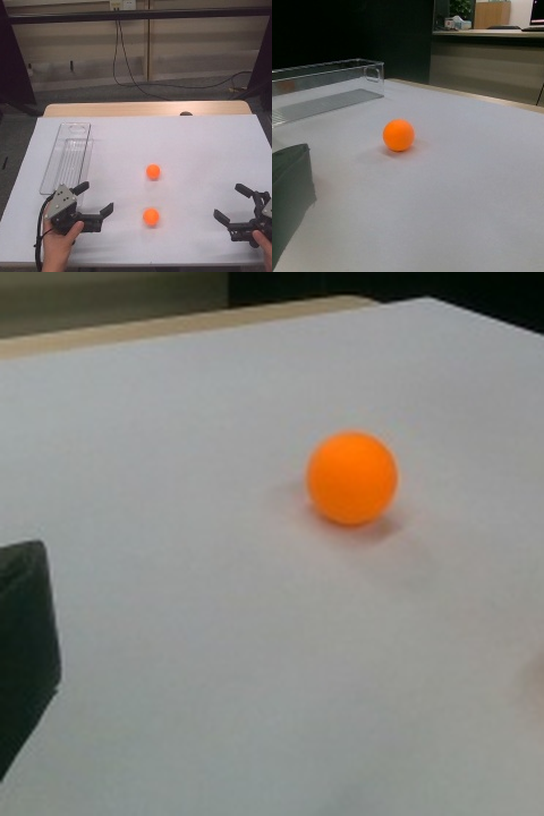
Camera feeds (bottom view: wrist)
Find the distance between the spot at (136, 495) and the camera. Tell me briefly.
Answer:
Somewhere near 287 mm.
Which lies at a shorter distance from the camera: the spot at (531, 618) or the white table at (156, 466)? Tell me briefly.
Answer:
The spot at (531, 618), it seems.
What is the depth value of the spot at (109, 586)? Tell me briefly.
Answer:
Maybe 234 mm.
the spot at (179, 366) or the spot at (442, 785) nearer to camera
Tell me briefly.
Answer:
The spot at (442, 785) sits closer.
